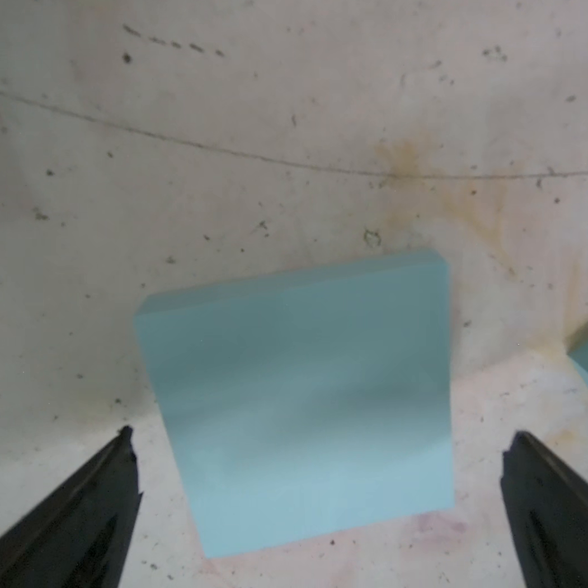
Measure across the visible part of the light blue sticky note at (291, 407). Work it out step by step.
True size ≈ 7.6 cm
Endpoints: (166, 429), (448, 381)
Apparent size = √((448 − 166)² + (429 − 381)²) = 286 px
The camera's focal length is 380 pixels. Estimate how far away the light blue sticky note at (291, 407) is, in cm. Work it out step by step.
Distance = focal length × true size / apparent size = 380 × 7.6 / 286 = 10.1 cm
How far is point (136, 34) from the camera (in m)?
0.082
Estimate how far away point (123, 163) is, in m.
0.089
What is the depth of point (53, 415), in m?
0.105
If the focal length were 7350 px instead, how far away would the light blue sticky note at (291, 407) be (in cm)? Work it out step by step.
Distance = focal length × true size / apparent size = 7350 × 7.6 / 286 = 195.3 cm
